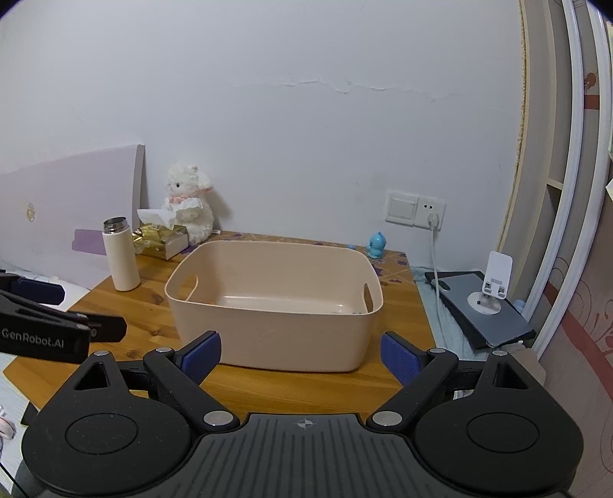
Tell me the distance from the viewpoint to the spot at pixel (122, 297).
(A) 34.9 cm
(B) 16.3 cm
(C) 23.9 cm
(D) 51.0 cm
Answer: (D)
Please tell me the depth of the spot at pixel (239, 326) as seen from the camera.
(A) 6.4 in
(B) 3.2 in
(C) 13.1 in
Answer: (C)
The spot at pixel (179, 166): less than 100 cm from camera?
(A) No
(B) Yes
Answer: (B)
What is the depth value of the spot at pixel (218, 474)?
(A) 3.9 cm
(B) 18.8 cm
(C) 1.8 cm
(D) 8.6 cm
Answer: (A)
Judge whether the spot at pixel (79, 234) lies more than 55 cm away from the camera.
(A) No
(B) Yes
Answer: (B)
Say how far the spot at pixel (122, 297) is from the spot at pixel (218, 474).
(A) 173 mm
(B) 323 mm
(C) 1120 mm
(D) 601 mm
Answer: (D)
